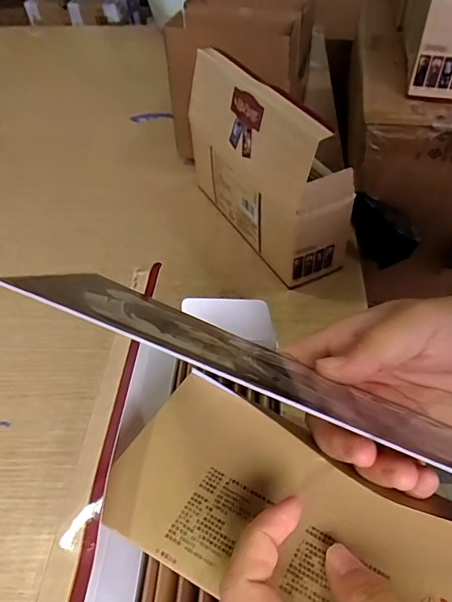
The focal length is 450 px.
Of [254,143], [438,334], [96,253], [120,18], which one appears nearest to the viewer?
[438,334]

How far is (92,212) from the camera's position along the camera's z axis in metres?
0.588

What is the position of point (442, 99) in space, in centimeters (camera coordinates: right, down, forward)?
(22.8, -20.6, 49.2)

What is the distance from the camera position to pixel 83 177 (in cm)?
63.3

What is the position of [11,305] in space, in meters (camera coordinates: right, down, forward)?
(-0.215, 0.010, 0.477)

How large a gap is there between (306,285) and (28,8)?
2.455 meters

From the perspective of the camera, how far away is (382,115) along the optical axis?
473mm

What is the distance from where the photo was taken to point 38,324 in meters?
0.459

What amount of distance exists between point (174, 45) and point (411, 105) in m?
0.267

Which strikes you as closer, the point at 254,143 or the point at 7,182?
the point at 254,143

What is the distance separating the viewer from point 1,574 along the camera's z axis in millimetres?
294

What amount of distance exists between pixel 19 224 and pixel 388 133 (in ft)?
1.415

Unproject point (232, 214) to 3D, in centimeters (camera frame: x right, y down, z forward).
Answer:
(1.0, -9.3, 53.9)

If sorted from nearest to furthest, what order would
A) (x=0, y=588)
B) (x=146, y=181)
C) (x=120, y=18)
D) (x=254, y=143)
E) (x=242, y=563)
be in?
1. (x=242, y=563)
2. (x=0, y=588)
3. (x=254, y=143)
4. (x=146, y=181)
5. (x=120, y=18)

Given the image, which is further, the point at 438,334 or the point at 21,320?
the point at 21,320

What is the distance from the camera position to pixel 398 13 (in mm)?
661

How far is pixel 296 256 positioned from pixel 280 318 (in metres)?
0.062

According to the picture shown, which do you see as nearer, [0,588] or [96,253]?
[0,588]

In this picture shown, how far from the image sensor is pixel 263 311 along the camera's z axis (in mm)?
304

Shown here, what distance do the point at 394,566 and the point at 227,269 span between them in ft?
1.207

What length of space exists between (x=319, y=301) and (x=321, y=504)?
0.298m

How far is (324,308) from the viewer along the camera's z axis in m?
0.456

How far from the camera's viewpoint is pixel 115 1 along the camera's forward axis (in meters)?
2.249
